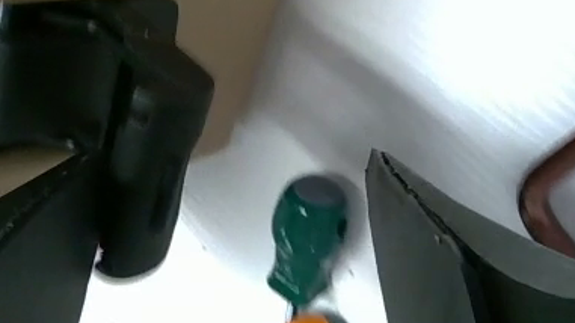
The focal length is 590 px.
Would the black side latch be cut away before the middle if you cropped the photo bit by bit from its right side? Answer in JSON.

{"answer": "no"}

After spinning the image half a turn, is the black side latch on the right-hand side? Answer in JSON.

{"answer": "yes"}

